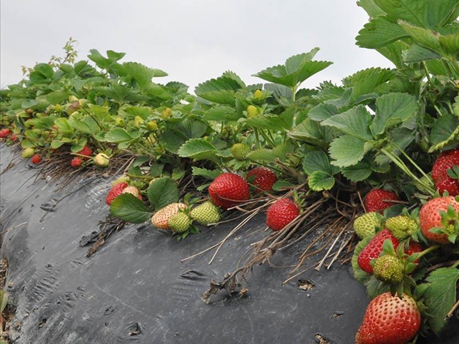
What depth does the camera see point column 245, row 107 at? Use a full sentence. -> The range from the camera to point column 245, row 107 is 67 centimeters.
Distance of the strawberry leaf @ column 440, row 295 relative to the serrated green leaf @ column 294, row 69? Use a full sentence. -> The straight-line distance between the serrated green leaf @ column 294, row 69 and the strawberry leaf @ column 440, row 295 is 36 centimeters.
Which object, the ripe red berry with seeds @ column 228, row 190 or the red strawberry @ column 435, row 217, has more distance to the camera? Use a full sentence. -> Measured from the camera, the farther of the ripe red berry with seeds @ column 228, row 190 and the red strawberry @ column 435, row 217 is the ripe red berry with seeds.
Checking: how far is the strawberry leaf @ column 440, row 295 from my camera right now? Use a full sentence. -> In camera coordinates, the strawberry leaf @ column 440, row 295 has a depth of 41 centimeters.
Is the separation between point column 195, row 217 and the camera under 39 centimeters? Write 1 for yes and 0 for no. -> 0
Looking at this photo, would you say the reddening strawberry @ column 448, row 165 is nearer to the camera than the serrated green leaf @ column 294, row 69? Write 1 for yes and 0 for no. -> 1
